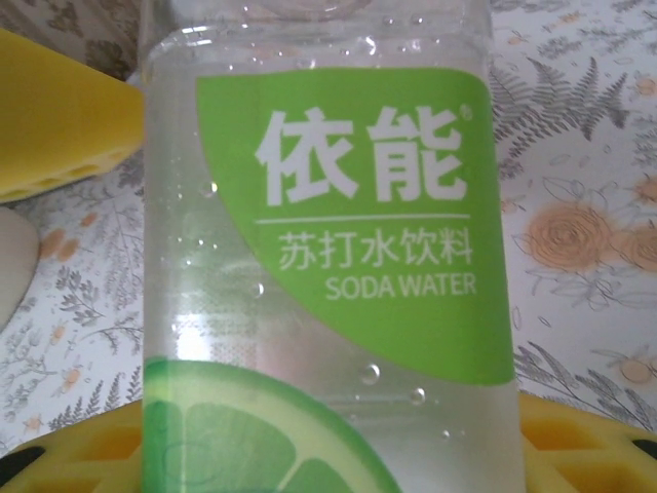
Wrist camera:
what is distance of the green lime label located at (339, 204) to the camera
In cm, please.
5.0 centimeters
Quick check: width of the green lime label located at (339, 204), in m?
0.034 meters
